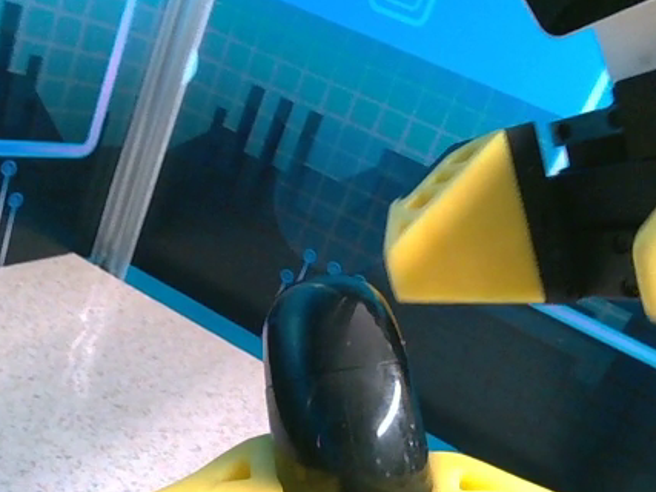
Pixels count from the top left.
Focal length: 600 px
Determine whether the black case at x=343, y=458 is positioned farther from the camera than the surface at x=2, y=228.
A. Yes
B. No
B.
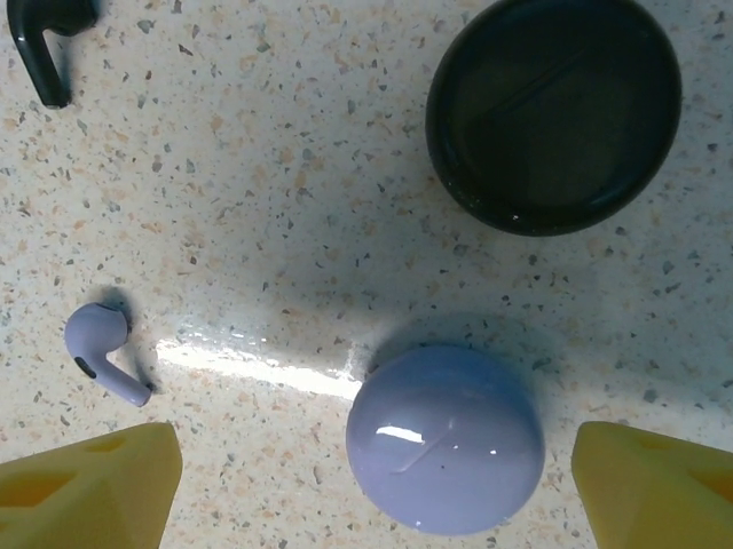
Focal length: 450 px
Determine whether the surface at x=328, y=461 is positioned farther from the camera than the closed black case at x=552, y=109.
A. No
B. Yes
B.
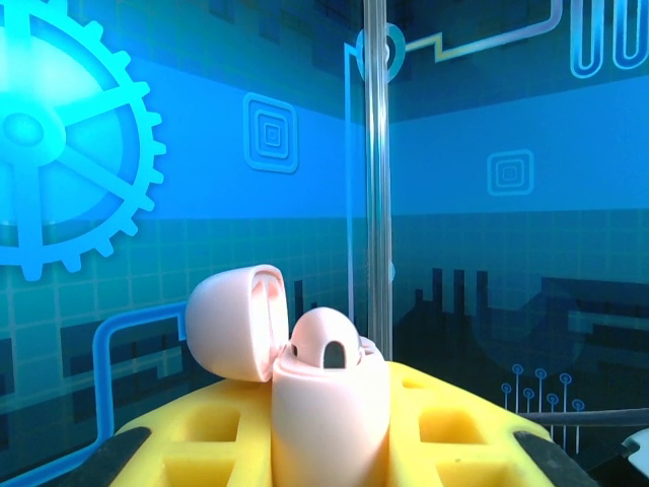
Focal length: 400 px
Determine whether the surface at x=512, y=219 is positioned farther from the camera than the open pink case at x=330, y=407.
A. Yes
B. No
A.
